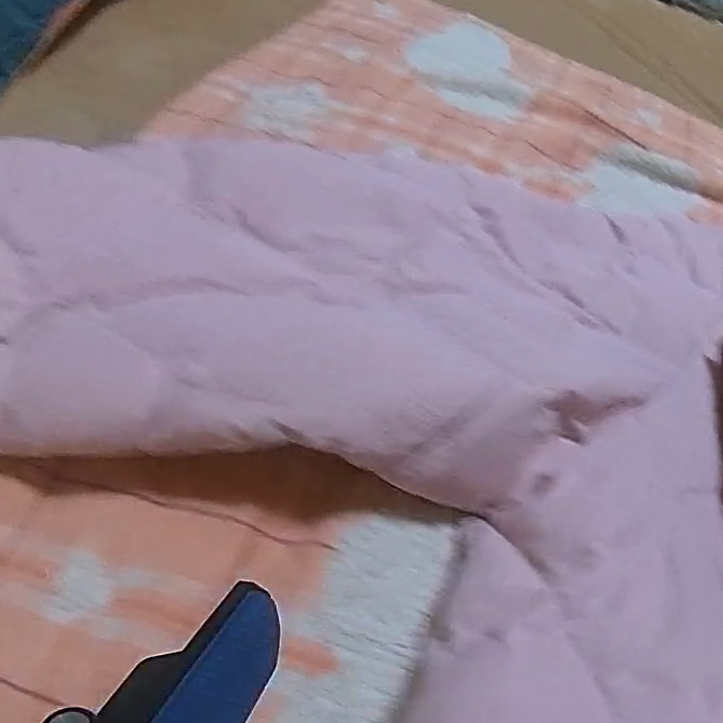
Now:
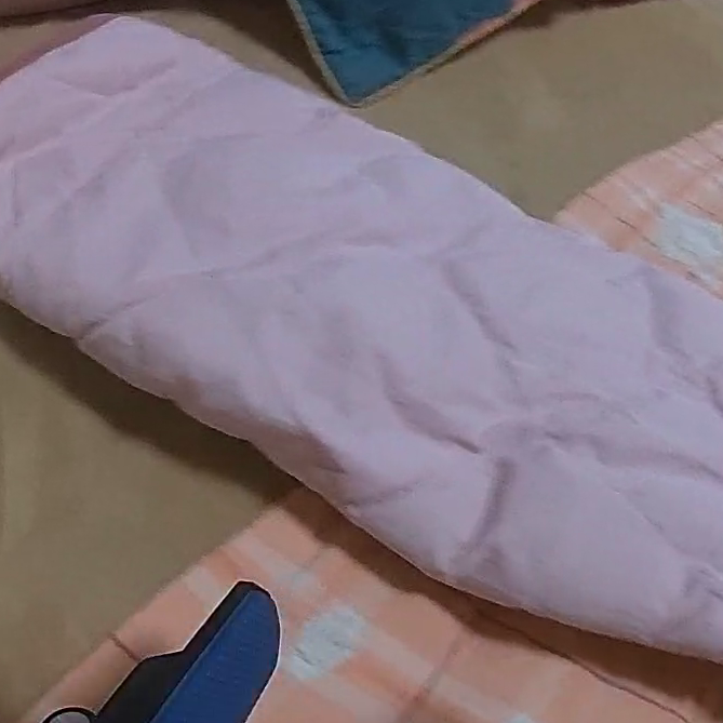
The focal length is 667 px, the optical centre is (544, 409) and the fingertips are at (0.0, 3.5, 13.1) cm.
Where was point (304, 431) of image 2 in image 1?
out of view
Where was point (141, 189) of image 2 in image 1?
out of view
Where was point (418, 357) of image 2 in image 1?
out of view
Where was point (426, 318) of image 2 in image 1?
out of view
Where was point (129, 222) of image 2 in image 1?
out of view
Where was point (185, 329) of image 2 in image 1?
out of view
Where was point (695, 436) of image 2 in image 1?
[203, 260]
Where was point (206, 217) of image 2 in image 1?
out of view
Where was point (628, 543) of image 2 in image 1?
[110, 365]
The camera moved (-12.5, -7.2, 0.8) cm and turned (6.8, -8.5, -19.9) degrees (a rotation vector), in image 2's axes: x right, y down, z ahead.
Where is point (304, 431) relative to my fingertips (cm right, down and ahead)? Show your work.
Match in image 1: out of view, so can't triangulate
Estimated depth ≈ 16.6 cm
Right of the camera ≈ -6.3 cm
Down from the camera ≈ 0.6 cm
From the fingertips = (right, down, depth) - fingertips = (-6.3, 0.6, 16.6) - (0.0, 3.5, 13.1) = (-6.3, -2.9, 3.5) cm
Between the fingers? no
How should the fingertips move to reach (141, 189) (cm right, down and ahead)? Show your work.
Match in image 1: out of view, so can't triangulate
Estimated depth ≈ 17.3 cm
Right of the camera ≈ -12.7 cm
Down from the camera ≈ -6.9 cm
From the fingertips = (right, down, depth) - fingertips = (-12.7, -6.9, 17.3) - (0.0, 3.5, 13.1) = (-12.7, -10.4, 4.2) cm
Between the fingers? no
